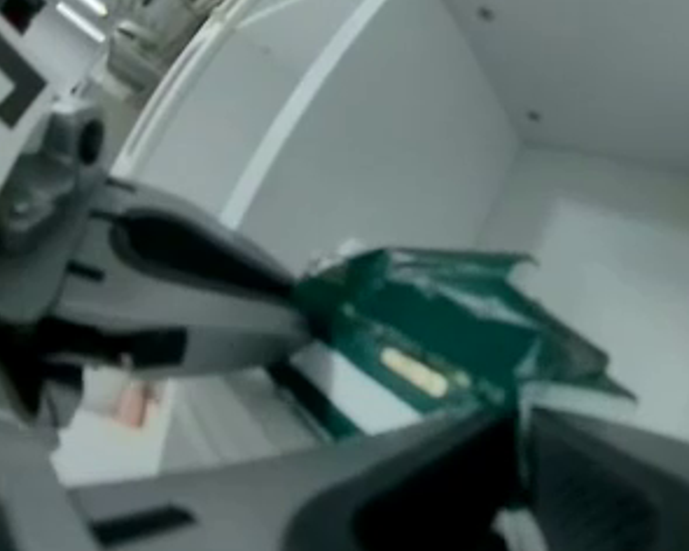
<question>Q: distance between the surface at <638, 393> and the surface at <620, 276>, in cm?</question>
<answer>11.0 centimetres.</answer>
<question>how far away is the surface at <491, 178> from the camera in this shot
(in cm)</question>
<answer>34.8 centimetres.</answer>
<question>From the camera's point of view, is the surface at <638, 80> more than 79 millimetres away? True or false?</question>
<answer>True.</answer>
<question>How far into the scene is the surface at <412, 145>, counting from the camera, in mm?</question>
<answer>271 millimetres.</answer>
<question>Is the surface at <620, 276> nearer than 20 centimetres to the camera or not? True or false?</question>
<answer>False.</answer>
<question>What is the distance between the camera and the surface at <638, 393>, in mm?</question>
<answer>218 millimetres.</answer>
